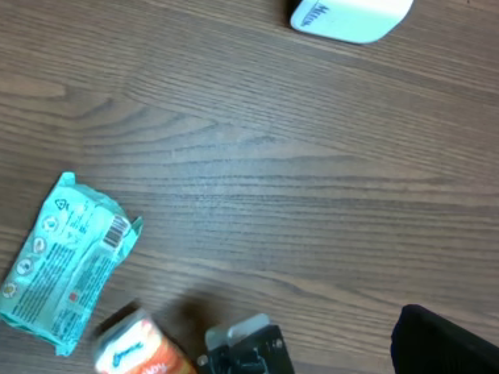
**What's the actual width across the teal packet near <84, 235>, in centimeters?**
Around 6.8 centimeters, I'd say.

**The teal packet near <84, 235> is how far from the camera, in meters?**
About 0.333 meters from the camera.

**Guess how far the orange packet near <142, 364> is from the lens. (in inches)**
Looks like 12.9 inches.

